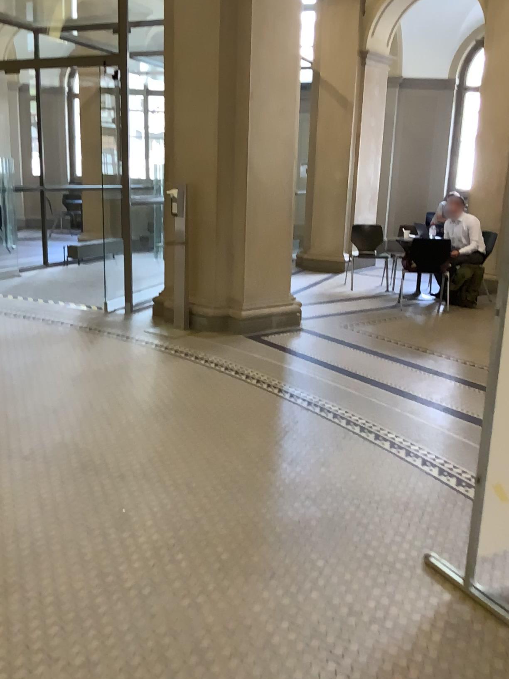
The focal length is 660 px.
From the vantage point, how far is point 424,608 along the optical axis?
2350 millimetres

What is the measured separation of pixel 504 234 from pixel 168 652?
174cm

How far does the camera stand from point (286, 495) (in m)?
3.12

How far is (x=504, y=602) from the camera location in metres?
2.42

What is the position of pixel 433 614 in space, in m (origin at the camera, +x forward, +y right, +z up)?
(2.32, 0.62, -0.95)

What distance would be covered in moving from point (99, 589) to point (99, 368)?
8.76 feet

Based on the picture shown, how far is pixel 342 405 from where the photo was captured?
435 cm

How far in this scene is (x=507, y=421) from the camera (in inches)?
91.3

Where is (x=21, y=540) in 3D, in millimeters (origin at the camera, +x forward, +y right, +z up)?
(2678, -937, -806)

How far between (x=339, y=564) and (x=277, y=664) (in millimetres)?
599

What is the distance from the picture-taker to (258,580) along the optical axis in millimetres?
2479

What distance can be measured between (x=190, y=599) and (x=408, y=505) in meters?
1.18

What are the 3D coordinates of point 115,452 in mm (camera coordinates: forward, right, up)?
(3517, -737, -598)

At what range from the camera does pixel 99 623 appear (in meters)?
2.21

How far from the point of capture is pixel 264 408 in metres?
4.26

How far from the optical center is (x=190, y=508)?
2.98 m
